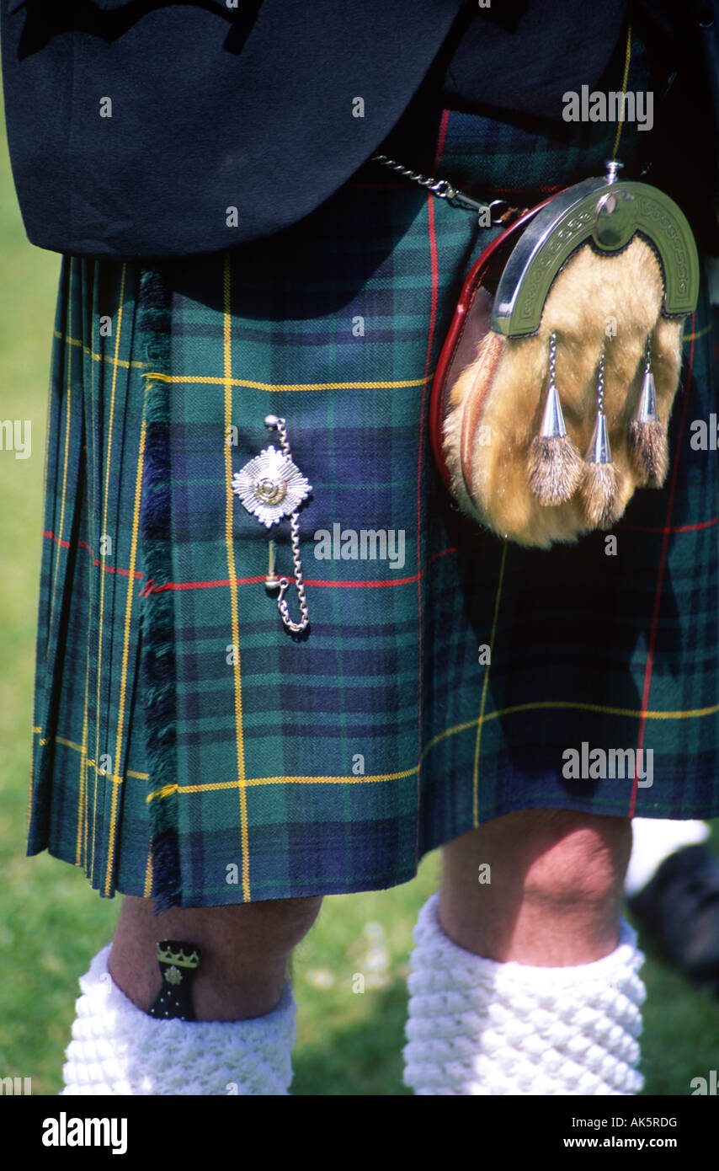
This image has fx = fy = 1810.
- Which is farther from the spot the photo was taken from, the silver chain seen at (295, 554) or the white knee-high sock seen at (521, 1020)?
- the white knee-high sock
- Longest visible extent of the silver chain seen at (295, 554), in centimetres?
- about 10.9 centimeters
- What length does the sporran tassel seen at (599, 468) have, in centimetres?
- about 9.4 centimeters
